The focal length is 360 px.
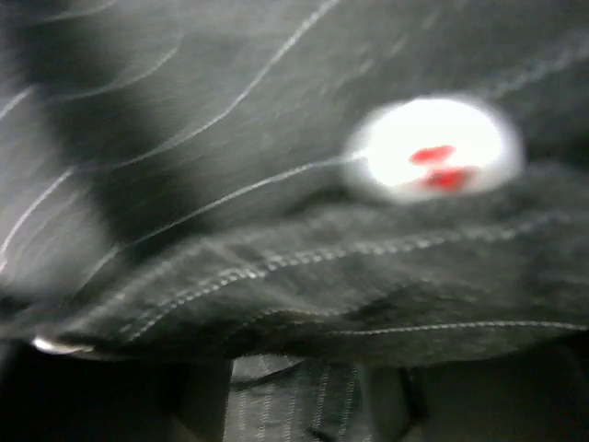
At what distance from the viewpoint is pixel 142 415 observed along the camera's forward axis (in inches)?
2.32

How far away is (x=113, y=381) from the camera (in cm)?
4.7

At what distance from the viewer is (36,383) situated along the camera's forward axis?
1.45 inches

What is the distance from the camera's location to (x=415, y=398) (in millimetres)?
66

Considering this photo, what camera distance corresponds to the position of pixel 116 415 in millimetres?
53

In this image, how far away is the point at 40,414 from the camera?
0.127 feet

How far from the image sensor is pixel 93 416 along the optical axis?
0.05 meters

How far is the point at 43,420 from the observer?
0.128ft

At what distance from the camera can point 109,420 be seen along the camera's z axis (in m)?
0.05
